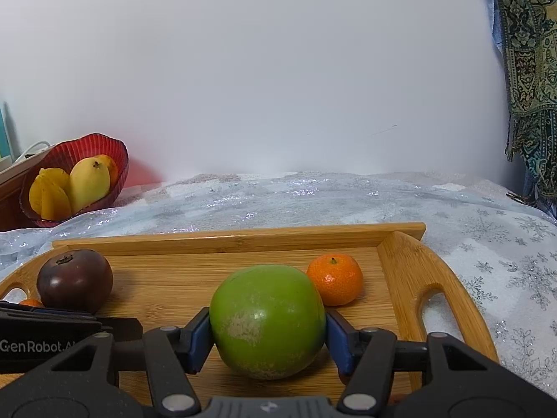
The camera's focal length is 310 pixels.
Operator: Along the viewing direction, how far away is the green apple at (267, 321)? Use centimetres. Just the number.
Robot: 11.2
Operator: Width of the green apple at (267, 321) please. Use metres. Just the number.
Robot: 0.047
